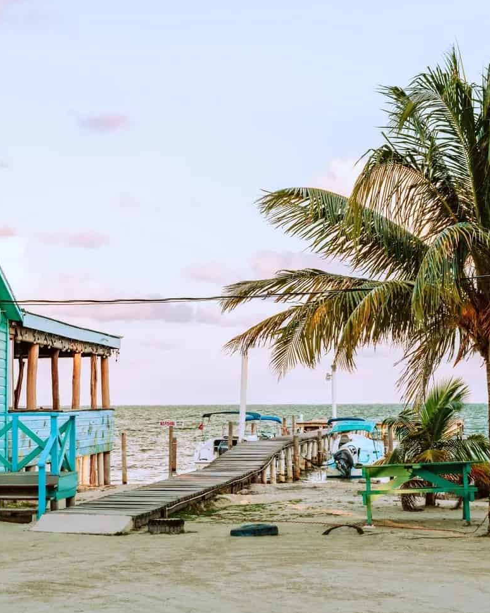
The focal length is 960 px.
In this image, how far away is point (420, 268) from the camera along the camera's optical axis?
12.7 metres

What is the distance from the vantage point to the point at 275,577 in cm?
1060

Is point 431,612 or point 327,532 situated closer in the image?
point 431,612

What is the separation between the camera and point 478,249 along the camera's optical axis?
1373cm

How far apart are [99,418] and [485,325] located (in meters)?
16.2

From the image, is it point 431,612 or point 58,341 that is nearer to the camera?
point 431,612

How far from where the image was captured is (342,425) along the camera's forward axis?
1781 inches

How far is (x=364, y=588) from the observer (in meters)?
9.79

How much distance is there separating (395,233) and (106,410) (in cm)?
1604

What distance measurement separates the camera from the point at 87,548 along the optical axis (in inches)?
521

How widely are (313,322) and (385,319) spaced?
1.14 meters

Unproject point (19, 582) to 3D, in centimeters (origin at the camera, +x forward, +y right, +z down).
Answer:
(1038, -242, 295)

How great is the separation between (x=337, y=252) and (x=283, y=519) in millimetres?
5314

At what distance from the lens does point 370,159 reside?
45.5 ft

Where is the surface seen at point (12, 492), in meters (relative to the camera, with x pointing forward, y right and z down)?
(16.68, -4.03, 3.21)

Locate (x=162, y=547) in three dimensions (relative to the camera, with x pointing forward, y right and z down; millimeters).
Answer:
(13233, -1130, 3289)

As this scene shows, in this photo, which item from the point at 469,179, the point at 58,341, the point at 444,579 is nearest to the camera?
the point at 444,579

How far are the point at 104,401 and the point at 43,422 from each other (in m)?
6.18

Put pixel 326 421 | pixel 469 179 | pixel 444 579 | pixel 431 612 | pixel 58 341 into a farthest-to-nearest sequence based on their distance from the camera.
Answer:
1. pixel 326 421
2. pixel 58 341
3. pixel 469 179
4. pixel 444 579
5. pixel 431 612

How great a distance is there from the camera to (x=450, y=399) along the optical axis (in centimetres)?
1851

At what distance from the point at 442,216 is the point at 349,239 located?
145 cm

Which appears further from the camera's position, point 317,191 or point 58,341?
point 58,341

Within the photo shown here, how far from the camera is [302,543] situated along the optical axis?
1354 cm
